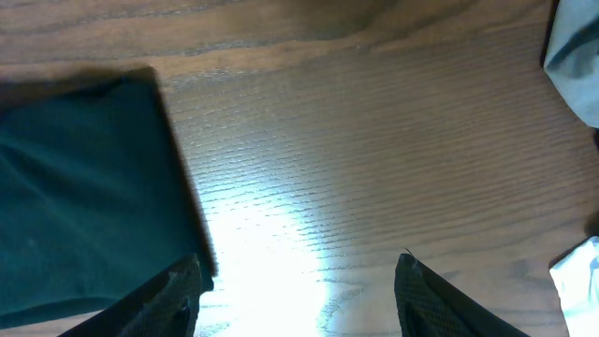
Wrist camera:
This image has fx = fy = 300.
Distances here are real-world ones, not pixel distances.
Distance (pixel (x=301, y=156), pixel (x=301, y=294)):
0.115 m
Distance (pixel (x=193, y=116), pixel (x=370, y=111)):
0.125 m
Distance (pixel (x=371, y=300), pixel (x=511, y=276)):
0.118 m
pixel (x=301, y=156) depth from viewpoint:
0.222 m
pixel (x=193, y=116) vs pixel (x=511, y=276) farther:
pixel (x=511, y=276)
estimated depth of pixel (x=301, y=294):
0.249 m
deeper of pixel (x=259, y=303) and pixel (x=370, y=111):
pixel (x=259, y=303)
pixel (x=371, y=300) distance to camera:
0.252 m
